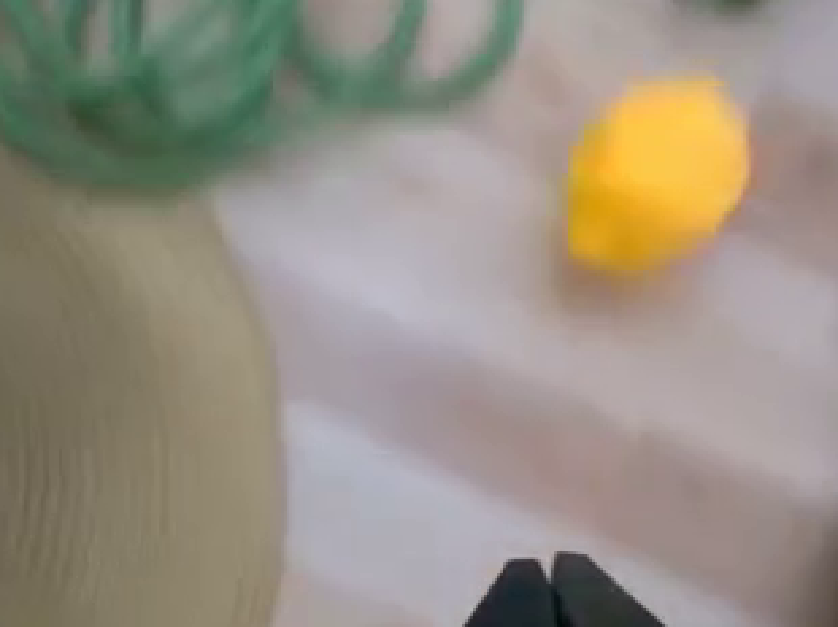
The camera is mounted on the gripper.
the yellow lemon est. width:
2.2 in
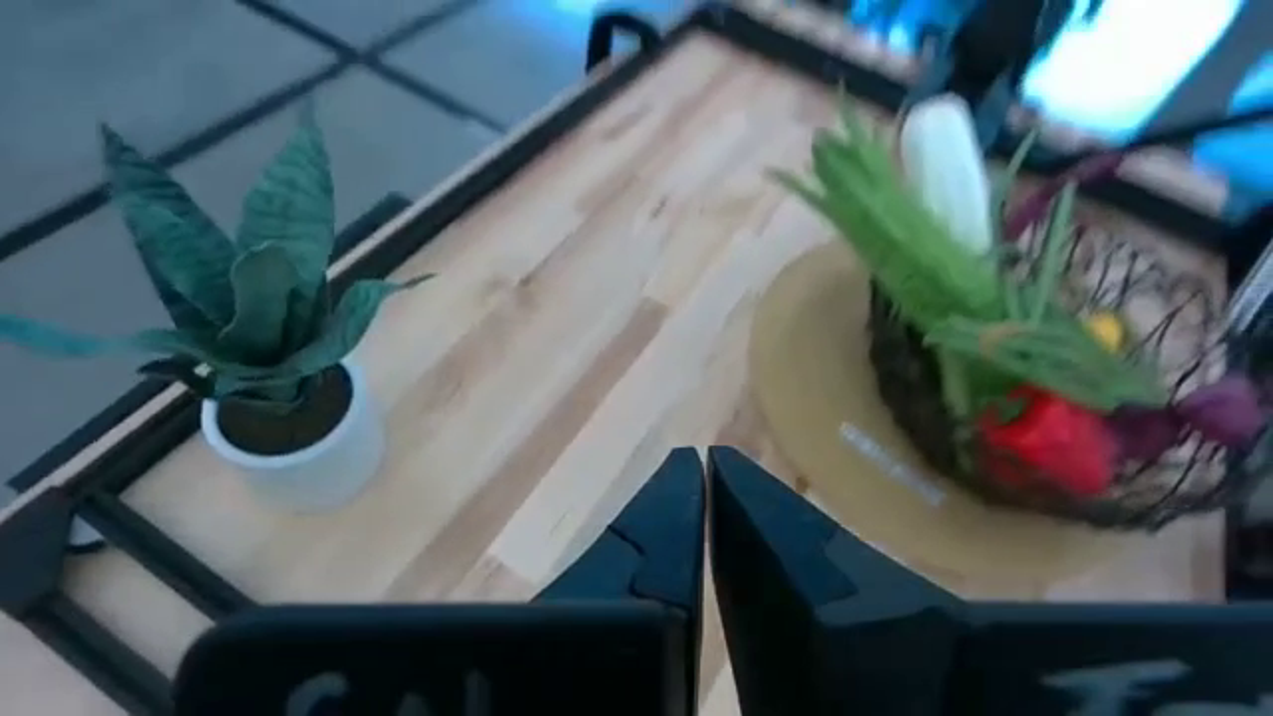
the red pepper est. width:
2.2 in
